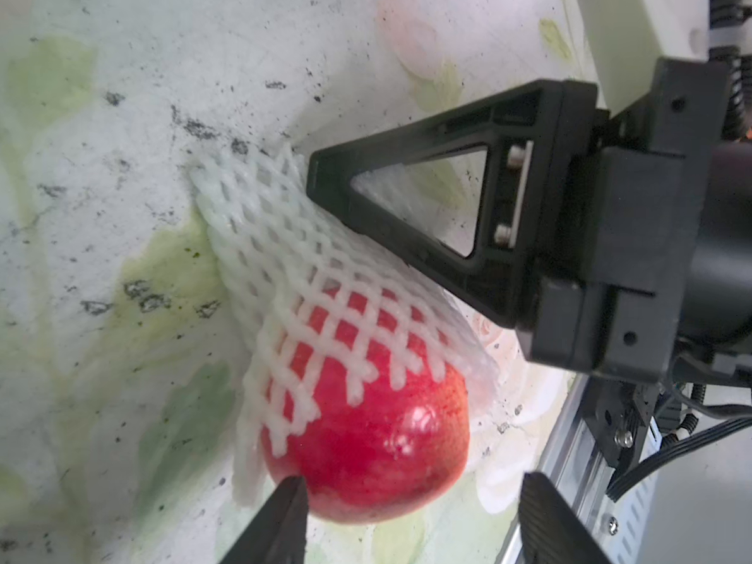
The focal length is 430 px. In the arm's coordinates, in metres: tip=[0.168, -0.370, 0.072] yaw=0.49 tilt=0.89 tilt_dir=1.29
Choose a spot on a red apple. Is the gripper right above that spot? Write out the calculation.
Red apple: pixel (376, 438)
Spot straight below the gripper: (408, 495)
Offset right in the image ≈ -0.008 m
Offset up in the image ≈ 0.012 m
Image right, in the arm's axes = (cos(yaw), sin(yaw)) = (cos(0.49), sin(0.49)) = (0.882, 0.471)
Image up, in the arm's axes = (-sin(yaw), cos(yaw)) = (-0.471, 0.882)
Move = offset right × image right + offset up × image up = -0.008 × (0.882, 0.471) + 0.012 × (-0.471, 0.882) = (-0.013, 0.007) m
Target = tip + move = (0.168, -0.370) + (-0.013, 0.007) = (0.155, -0.363) m
Distance to move = √((-0.013)² + 0.007²) = 0.015 m
Lined up (within 0.02 m)? 0.015 < 0.02, so yes
